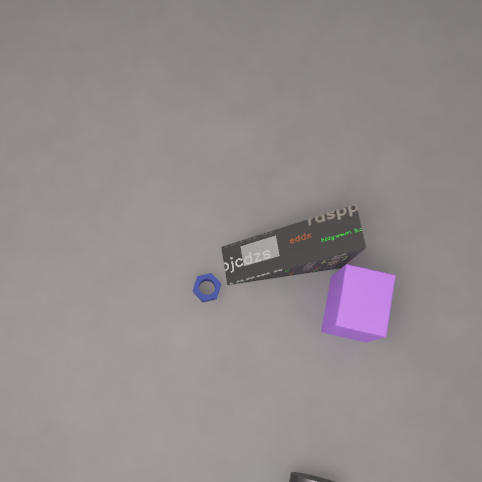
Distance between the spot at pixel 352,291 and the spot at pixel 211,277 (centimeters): 14.1 cm
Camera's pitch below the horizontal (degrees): 76 degrees
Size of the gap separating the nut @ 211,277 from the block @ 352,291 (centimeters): 10.9 cm
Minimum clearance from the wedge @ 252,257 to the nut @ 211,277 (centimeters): 0.7 cm
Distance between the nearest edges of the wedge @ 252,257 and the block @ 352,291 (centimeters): 0.7 cm
